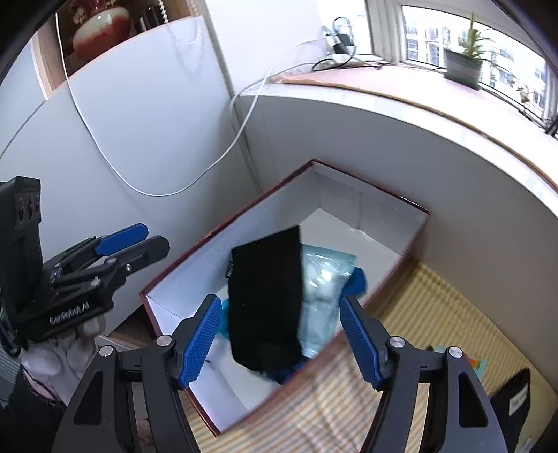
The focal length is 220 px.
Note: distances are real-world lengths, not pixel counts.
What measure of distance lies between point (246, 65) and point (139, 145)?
0.830 ft

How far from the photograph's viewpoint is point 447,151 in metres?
0.14

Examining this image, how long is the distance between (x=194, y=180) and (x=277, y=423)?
1.439 feet

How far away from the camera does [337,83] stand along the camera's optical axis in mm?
258

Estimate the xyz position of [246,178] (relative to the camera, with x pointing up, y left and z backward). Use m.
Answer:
(0.150, 0.080, -0.491)

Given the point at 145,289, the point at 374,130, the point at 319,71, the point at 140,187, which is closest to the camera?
the point at 374,130

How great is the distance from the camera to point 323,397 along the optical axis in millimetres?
197

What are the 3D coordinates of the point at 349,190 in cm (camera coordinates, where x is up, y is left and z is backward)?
(7.3, -9.8, -28.8)

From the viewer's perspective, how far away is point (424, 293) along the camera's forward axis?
0.24 m

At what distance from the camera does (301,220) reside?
360mm

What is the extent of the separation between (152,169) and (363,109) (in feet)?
1.16

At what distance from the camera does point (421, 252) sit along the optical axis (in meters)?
0.25

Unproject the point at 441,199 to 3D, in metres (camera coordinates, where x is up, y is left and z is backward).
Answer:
(0.046, -0.173, -0.179)

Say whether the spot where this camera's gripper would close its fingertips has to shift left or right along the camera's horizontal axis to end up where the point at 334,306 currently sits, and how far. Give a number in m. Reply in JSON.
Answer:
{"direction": "right", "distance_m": 0.063}

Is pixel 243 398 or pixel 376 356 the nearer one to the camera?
pixel 376 356

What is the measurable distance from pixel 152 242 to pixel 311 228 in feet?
0.85

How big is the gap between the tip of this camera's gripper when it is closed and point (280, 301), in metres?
0.09

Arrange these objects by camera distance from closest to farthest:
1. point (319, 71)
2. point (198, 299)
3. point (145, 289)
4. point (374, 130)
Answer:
point (374, 130)
point (145, 289)
point (198, 299)
point (319, 71)

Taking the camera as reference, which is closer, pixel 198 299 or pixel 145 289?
pixel 145 289

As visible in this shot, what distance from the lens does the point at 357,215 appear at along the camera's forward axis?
12.14 inches

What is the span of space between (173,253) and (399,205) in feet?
1.50

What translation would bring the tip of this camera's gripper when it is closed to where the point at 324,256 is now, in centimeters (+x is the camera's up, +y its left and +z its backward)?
(2.0, -5.0, -11.6)

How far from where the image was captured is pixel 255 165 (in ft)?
1.56

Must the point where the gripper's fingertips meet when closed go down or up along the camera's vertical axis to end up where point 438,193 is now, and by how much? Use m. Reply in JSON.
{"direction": "up", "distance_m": 0.089}

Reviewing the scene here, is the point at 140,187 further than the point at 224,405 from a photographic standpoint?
Yes

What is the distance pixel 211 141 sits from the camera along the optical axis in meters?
0.38

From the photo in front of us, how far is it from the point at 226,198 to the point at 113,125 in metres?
0.30
